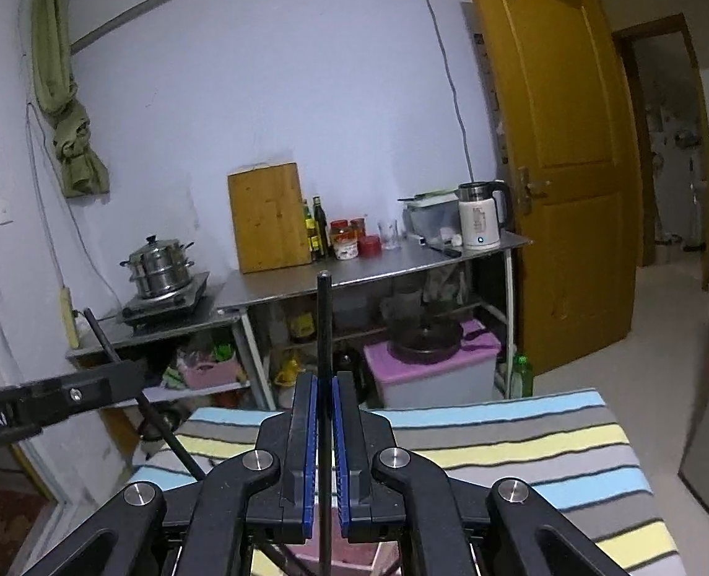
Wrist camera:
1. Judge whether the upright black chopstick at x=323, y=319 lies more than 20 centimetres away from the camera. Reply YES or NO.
NO
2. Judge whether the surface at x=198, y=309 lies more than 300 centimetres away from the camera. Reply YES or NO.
NO
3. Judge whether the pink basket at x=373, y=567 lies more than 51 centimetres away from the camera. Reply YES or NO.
NO
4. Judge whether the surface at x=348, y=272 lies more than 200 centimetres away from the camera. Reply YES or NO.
NO
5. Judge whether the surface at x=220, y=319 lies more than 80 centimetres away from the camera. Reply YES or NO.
YES
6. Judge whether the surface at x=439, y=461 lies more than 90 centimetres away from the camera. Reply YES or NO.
NO
